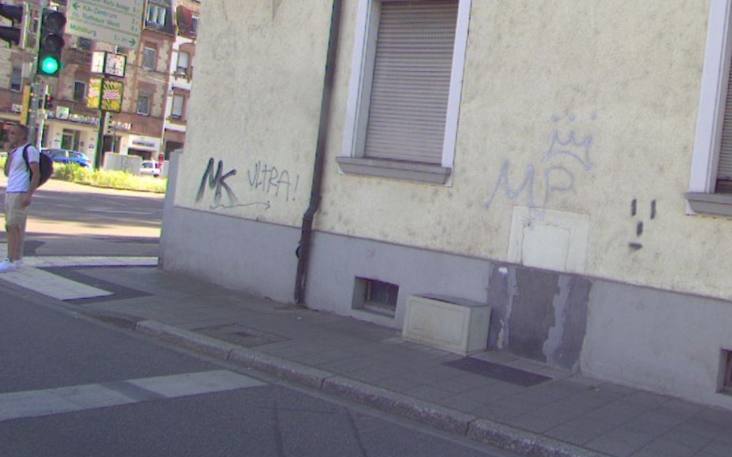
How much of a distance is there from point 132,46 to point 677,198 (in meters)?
8.09

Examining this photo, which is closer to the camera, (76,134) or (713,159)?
(713,159)

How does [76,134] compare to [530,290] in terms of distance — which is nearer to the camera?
[530,290]

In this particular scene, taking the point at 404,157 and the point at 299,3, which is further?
the point at 299,3

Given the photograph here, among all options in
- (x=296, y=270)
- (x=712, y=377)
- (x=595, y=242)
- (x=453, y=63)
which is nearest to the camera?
(x=712, y=377)

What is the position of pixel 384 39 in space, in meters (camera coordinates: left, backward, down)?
(-0.22, -8.98, -2.03)

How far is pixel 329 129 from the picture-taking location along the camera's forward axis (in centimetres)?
922

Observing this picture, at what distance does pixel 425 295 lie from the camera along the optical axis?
26.8 ft

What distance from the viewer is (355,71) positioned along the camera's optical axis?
896 centimetres

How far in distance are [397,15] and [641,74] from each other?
10.1ft

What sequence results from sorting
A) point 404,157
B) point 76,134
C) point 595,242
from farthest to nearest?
1. point 76,134
2. point 404,157
3. point 595,242

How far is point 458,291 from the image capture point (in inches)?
312

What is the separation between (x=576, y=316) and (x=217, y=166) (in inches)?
207

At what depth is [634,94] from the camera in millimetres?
6828

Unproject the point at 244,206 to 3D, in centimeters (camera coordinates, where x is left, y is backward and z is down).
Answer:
(144, -1011, -27)

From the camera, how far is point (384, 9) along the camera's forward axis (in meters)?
8.98

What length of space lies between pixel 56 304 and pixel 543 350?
4.99 meters

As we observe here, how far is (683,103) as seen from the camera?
6536 mm

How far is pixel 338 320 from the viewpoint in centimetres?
861

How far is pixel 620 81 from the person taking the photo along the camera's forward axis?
6916mm

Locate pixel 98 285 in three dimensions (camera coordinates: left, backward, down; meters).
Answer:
(3.02, -9.85, 0.63)

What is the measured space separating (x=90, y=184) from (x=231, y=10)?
2512 centimetres

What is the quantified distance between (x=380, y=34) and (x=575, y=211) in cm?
319
